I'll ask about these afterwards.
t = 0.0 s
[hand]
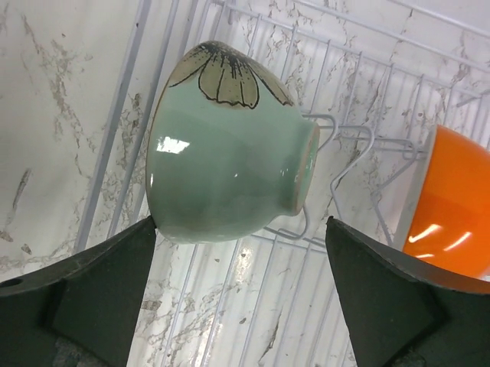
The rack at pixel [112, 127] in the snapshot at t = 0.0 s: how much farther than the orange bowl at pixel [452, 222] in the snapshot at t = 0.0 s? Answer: roughly 9 centimeters
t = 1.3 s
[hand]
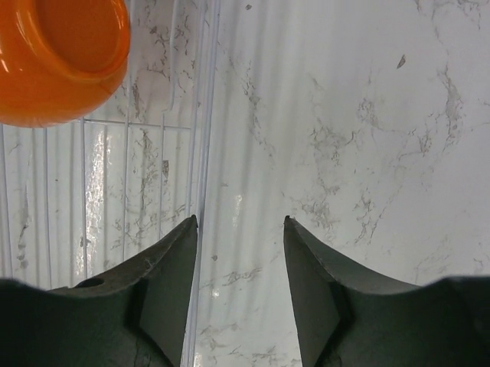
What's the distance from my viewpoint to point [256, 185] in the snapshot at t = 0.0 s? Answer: roughly 13 centimeters
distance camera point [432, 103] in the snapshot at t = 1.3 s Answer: roughly 27 centimeters
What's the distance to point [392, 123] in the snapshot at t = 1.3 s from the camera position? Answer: roughly 27 centimeters
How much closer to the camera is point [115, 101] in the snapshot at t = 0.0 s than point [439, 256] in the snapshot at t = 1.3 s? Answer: 6 centimeters
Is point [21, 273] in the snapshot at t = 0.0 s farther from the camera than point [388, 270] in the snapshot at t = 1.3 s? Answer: nope
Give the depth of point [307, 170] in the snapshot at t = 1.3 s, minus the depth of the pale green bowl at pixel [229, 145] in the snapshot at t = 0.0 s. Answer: 15 centimeters
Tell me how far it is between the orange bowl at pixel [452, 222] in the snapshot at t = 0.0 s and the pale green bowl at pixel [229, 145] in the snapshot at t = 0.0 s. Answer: roughly 13 centimeters
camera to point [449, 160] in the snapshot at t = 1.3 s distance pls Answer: roughly 29 centimeters
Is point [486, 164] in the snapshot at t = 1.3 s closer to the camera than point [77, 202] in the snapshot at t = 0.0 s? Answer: nope
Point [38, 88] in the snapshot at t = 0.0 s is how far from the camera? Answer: roughly 24 centimeters
